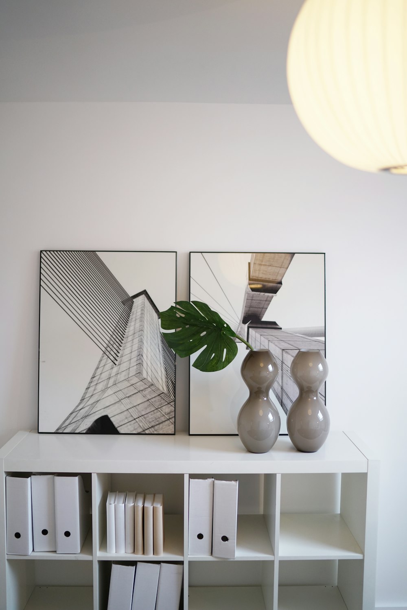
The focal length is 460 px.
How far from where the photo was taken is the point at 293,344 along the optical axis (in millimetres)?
2064

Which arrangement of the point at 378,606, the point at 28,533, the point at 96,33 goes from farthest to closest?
the point at 378,606, the point at 28,533, the point at 96,33

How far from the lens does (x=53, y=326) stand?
2.05 meters

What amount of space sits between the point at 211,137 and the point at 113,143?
437 mm

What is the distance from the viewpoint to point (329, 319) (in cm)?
209

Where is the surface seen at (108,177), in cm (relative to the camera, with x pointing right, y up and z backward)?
(-42, 57, -207)

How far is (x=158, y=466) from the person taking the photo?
5.72 ft

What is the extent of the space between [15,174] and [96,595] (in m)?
1.77

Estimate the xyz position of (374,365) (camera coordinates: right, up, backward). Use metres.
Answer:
(0.77, -0.28, -2.11)

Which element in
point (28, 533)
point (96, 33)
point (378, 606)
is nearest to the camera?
point (96, 33)

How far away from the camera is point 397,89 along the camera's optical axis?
1.80 feet

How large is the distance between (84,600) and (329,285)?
1.74 metres

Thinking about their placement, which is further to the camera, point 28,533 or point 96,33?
point 28,533

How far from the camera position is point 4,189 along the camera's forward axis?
2.06 m

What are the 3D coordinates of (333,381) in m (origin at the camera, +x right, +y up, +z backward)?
(0.59, -0.35, -2.10)

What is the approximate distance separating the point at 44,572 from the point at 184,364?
1.14 m

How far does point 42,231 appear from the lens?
6.81 feet

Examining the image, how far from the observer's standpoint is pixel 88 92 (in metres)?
1.95

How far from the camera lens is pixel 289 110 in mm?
2061

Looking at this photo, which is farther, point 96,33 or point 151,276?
point 151,276

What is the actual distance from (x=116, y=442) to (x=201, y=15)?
1592 mm

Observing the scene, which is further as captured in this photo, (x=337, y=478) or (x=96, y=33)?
(x=337, y=478)

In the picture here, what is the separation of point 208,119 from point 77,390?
1.33 meters
